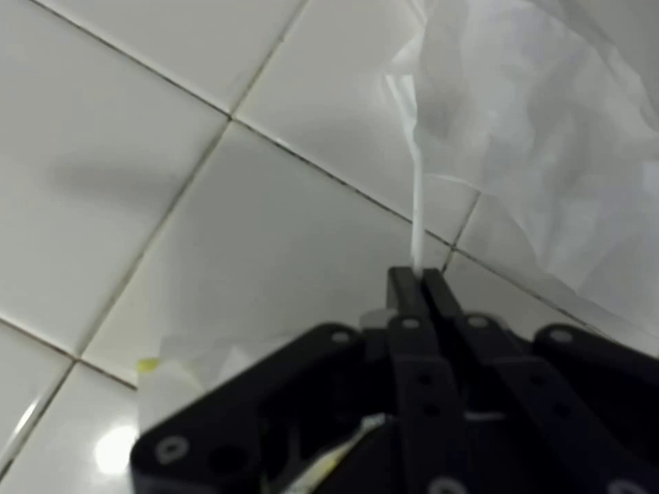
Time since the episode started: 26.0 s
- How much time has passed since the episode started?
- 26.0 seconds have passed since the episode started.
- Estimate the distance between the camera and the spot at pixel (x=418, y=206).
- 20.6 cm
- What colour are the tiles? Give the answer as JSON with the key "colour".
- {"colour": "white"}
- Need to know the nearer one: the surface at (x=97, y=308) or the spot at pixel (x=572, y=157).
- The surface at (x=97, y=308)
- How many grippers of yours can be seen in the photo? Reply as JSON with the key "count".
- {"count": 1}
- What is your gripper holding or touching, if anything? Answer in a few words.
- A thin white strip or string
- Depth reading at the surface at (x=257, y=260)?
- 20.1 cm
